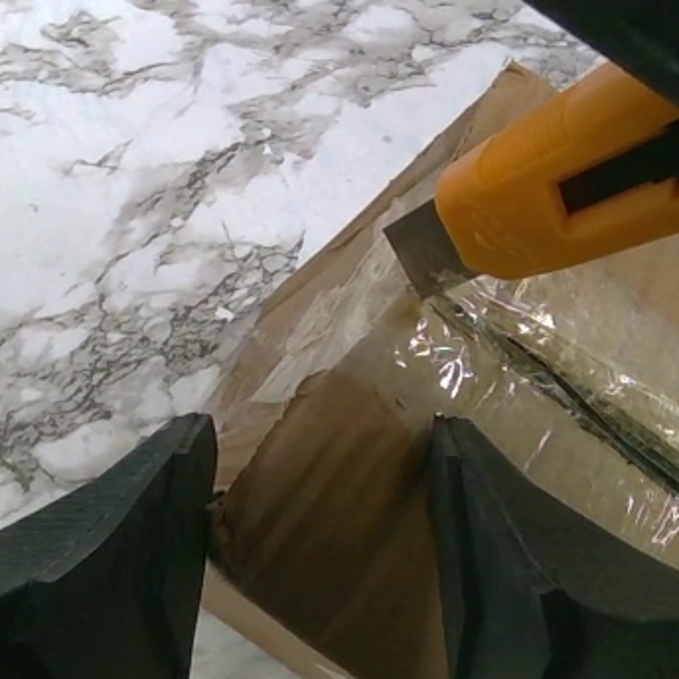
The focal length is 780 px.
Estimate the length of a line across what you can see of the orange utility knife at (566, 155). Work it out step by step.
Physical size: about 2.3 cm
Endpoints: (549, 101), (599, 257)
Size in the image = sqrt((599 - 549)^2 + (257 - 101)^2) = 164 px
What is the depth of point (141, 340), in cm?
33.8
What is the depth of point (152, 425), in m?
0.332
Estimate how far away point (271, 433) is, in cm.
14.6
